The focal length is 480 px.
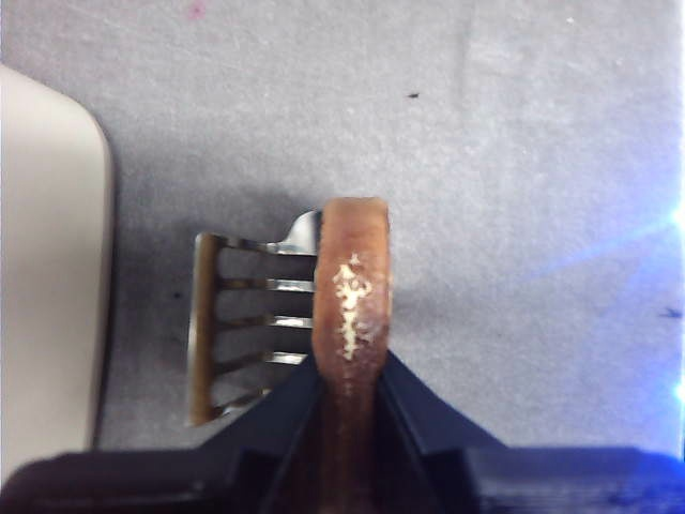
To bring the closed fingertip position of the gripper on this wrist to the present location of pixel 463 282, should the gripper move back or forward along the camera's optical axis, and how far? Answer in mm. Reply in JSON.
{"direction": "forward", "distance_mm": 115}

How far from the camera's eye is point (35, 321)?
209 mm

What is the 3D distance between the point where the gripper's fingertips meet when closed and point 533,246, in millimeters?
146

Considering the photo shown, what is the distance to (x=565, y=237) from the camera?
9.46 inches

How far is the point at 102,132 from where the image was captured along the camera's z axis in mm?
262

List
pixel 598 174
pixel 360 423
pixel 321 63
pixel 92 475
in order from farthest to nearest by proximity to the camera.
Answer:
pixel 321 63 > pixel 598 174 > pixel 360 423 > pixel 92 475

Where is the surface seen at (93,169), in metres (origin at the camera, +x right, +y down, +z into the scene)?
(-0.128, -0.044, 0.244)

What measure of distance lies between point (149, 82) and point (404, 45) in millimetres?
146

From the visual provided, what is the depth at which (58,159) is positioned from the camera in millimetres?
221

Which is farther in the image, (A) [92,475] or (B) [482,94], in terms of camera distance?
(B) [482,94]

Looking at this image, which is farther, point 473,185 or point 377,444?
point 473,185

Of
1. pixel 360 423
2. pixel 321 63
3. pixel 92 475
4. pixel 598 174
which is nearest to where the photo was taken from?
pixel 92 475

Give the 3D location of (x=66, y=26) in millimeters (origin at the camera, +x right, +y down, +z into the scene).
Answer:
(-170, -138, 291)

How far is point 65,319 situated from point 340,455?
0.183m

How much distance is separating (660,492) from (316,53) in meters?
0.256

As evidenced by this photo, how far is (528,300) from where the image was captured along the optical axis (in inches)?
9.54

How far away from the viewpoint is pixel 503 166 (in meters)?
0.246

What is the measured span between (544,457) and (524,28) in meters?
0.240

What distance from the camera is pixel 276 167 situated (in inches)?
10.47

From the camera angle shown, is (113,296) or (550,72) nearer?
(550,72)

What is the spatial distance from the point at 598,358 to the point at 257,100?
0.221m

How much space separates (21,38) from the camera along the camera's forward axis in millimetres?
296

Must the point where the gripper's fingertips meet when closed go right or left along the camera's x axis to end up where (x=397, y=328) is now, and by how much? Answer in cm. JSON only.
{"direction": "right", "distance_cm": 2.5}

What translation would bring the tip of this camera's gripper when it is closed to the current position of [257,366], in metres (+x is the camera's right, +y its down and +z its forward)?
(-0.050, 0.032, 0.128)

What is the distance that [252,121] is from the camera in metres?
0.269

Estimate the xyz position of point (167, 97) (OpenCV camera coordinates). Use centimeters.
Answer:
(-10.4, -9.1, 27.8)

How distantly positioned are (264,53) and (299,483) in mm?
247
